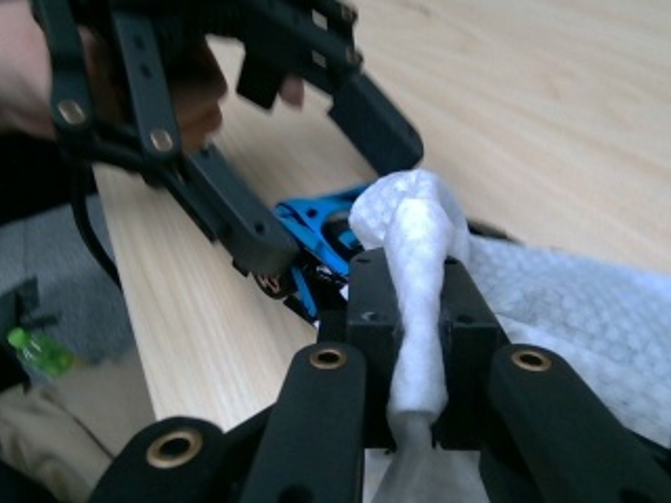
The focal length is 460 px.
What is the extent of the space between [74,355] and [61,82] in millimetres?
1063

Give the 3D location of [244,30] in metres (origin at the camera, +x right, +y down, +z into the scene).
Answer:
(-0.033, -0.081, 0.169)

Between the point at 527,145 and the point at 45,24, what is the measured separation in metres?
0.193

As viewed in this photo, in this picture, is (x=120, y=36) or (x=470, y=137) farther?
(x=470, y=137)

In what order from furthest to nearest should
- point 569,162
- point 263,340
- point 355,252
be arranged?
point 569,162, point 263,340, point 355,252

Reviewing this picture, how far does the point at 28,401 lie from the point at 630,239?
376 mm

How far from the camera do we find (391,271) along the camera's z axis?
0.094 metres

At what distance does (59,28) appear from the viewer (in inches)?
5.18

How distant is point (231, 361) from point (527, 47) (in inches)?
9.86

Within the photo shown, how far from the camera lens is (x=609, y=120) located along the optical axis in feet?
0.695

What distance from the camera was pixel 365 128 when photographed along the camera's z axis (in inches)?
6.76

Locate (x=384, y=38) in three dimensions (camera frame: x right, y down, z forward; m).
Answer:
(0.036, -0.154, 0.328)

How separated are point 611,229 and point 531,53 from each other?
0.486 feet

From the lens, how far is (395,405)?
0.074m

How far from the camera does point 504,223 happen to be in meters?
0.186

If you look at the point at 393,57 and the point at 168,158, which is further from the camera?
the point at 393,57

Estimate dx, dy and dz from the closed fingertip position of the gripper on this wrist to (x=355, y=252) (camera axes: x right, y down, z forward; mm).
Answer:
(-7, -6, 46)

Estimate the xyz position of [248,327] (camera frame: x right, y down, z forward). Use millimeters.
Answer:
(-34, 30, 183)

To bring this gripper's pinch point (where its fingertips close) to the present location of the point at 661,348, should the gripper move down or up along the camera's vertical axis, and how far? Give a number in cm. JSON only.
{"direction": "down", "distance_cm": 1.9}

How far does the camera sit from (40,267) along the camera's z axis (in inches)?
54.53

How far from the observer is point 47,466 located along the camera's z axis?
26.8cm

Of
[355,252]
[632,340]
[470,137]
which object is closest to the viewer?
[632,340]

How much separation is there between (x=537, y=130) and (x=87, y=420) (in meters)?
0.316

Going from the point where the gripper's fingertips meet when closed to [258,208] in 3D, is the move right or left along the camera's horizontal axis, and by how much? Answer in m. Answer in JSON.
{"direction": "left", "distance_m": 0.036}

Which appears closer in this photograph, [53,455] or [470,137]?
[470,137]

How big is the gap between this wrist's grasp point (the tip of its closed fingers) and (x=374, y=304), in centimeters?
3.1

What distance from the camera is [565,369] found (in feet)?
0.211
